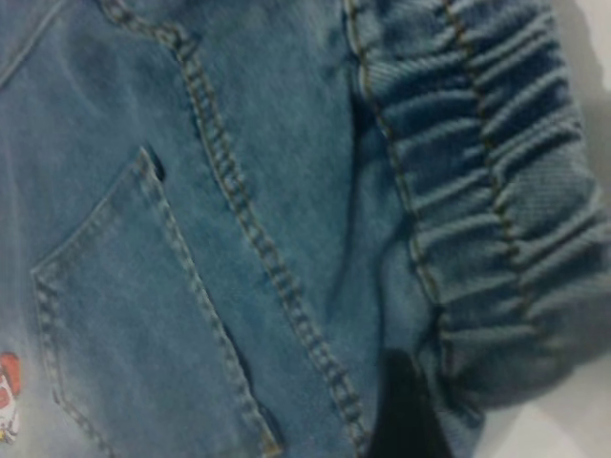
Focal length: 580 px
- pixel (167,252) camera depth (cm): 21.3
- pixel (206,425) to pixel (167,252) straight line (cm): 6.6
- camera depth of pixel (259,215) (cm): 17.6
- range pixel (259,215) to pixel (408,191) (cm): 5.6
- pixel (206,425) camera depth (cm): 21.8
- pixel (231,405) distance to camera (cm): 20.7
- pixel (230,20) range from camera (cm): 17.2
